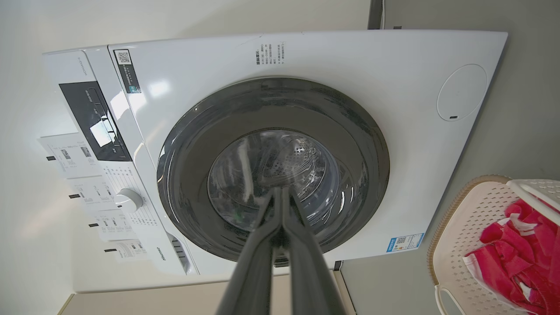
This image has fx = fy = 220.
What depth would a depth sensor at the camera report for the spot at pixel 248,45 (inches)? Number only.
14.3
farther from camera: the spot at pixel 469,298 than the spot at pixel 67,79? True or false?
true
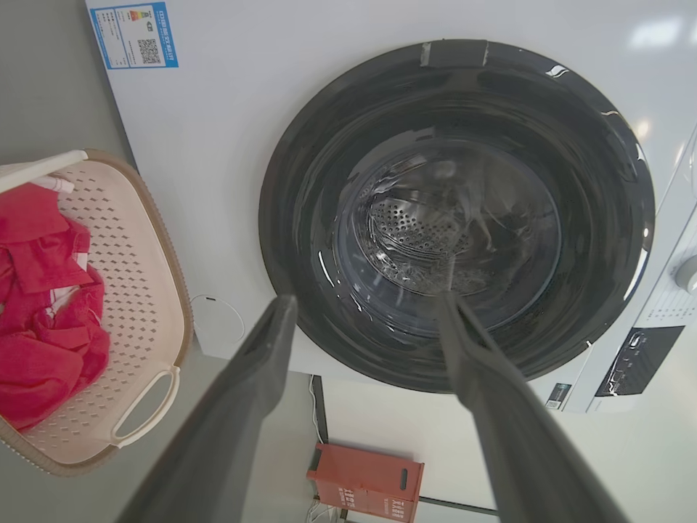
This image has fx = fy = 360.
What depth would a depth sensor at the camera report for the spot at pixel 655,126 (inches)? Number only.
14.6
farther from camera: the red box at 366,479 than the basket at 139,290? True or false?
true
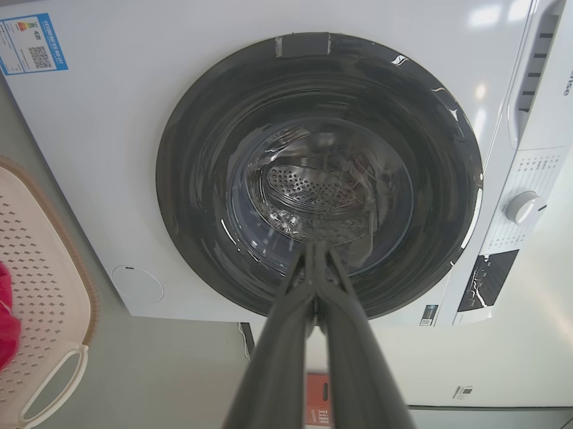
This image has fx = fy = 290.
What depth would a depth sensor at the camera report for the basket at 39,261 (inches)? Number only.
18.0
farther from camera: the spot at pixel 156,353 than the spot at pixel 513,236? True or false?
true
